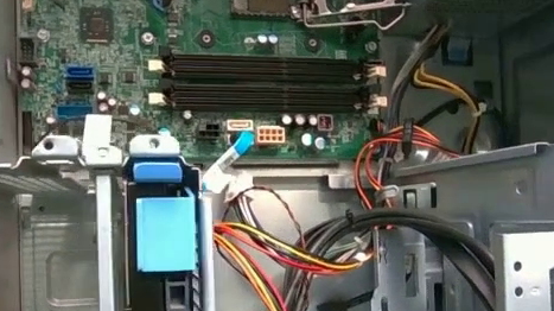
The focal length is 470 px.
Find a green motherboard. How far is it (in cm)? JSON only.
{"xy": [95, 18], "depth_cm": 30.1}
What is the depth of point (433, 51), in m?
0.32
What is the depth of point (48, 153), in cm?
15.9
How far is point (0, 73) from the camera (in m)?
0.26
